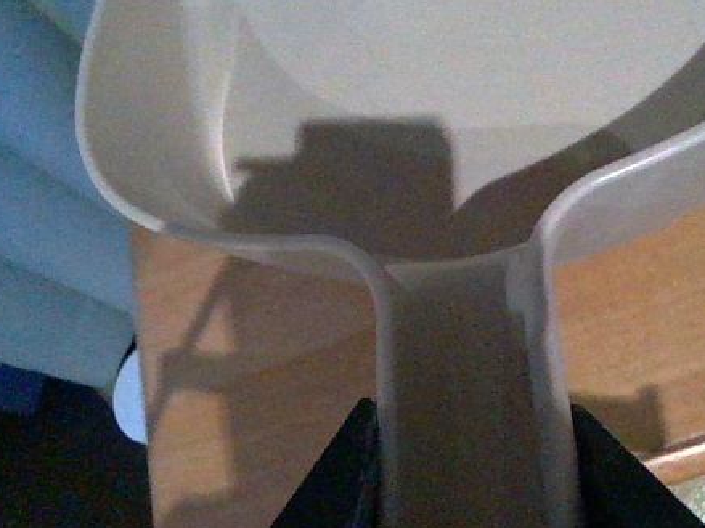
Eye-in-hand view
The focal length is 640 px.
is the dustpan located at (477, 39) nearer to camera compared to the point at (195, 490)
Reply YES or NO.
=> YES
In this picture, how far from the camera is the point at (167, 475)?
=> 27 cm
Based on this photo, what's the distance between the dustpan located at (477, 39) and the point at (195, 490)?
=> 20 cm
